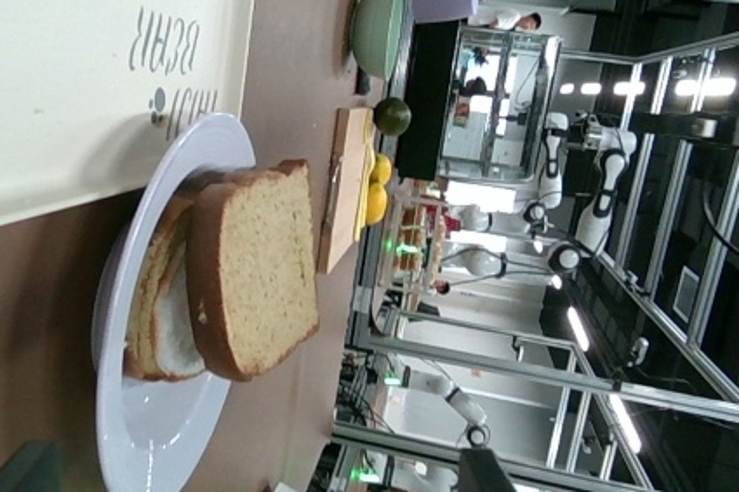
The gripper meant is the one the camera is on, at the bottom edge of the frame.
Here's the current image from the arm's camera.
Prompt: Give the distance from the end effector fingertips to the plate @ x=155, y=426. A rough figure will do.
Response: 231 millimetres

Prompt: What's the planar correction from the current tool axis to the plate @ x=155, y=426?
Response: 73 millimetres to the left and 69 millimetres down

